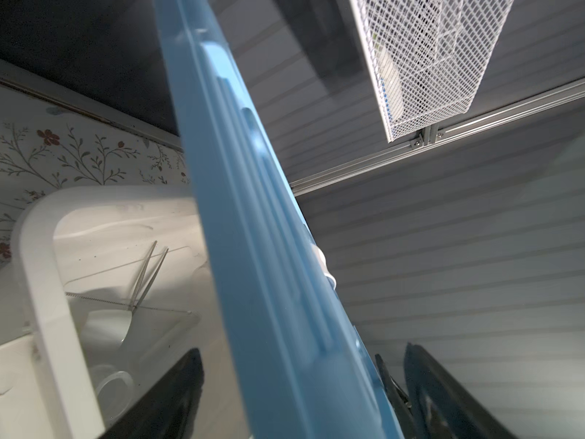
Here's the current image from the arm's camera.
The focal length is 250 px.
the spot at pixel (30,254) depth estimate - 132 mm
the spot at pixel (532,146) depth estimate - 596 mm
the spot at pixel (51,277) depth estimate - 137 mm
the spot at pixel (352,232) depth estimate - 801 mm
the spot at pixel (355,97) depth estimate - 476 mm
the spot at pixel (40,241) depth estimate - 137 mm
